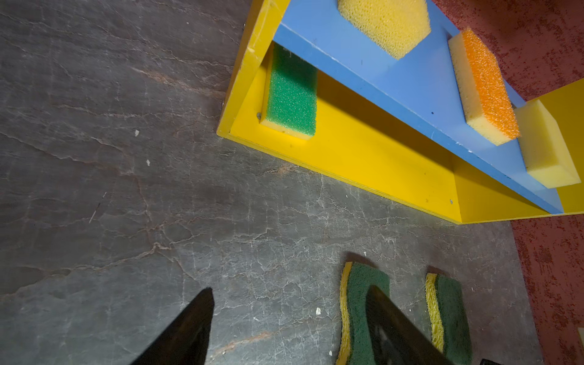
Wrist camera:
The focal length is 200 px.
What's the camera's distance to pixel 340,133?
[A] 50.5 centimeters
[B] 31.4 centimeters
B
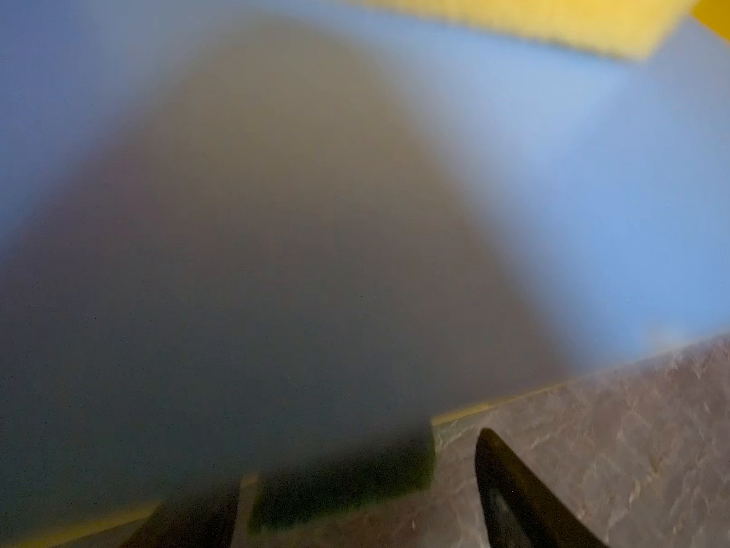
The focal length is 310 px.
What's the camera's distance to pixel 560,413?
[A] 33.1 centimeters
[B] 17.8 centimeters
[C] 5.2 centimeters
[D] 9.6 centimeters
B
